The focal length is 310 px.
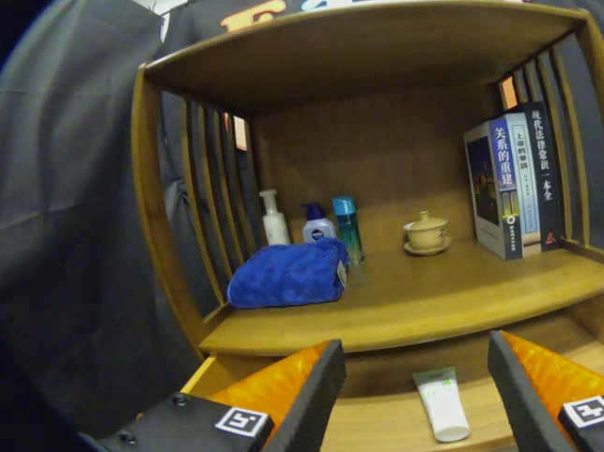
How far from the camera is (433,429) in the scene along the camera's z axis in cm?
23.6

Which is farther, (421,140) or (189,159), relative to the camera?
(421,140)

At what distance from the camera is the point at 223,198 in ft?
1.811

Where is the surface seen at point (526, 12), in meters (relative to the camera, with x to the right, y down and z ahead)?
(0.243, -0.321, 0.216)

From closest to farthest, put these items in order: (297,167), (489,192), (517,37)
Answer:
(517,37)
(489,192)
(297,167)

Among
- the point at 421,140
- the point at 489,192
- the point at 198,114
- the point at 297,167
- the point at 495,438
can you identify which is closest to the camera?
the point at 495,438

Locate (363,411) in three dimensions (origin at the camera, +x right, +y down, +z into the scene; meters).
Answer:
(0.052, 0.269, 0.320)

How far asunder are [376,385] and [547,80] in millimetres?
613

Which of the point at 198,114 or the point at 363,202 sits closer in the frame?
the point at 198,114

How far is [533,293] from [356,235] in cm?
38.7

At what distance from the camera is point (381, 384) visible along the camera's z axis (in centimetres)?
36.6

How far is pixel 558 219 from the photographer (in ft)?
1.213

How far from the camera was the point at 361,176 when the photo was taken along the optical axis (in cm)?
65.6

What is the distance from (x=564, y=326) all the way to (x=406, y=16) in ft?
1.903

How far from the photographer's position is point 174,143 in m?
1.223

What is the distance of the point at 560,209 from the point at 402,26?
1.353ft

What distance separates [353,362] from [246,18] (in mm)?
1527

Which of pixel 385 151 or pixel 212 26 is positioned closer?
pixel 385 151

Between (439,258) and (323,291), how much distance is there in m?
0.242

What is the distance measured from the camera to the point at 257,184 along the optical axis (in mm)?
698

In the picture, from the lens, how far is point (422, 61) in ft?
1.386

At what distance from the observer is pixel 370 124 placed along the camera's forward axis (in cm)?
63.2

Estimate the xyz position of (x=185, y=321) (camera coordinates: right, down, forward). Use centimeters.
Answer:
(-16.6, 14.0, 37.5)
